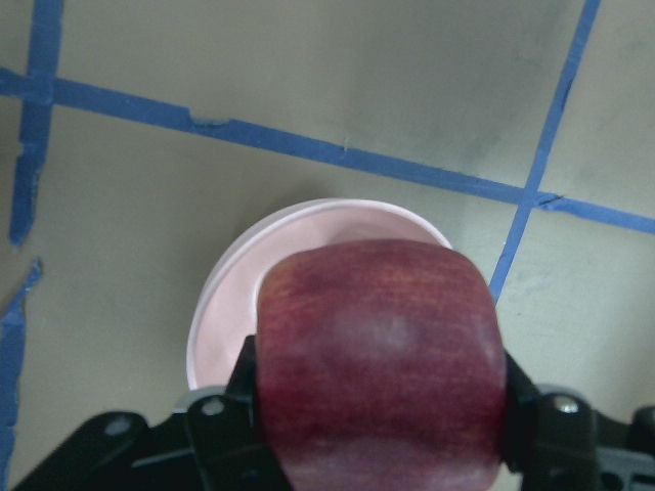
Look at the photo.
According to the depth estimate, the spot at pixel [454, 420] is 11.8 cm from the camera.
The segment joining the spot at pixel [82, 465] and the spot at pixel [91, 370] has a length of 14.2 cm.
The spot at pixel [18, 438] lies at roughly 21.3 cm from the camera.
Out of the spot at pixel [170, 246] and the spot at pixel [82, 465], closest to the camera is the spot at pixel [82, 465].
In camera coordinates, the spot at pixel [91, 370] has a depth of 21.5 cm.
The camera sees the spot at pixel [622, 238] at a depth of 30.8 cm.
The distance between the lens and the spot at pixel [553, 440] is 9.2 cm.
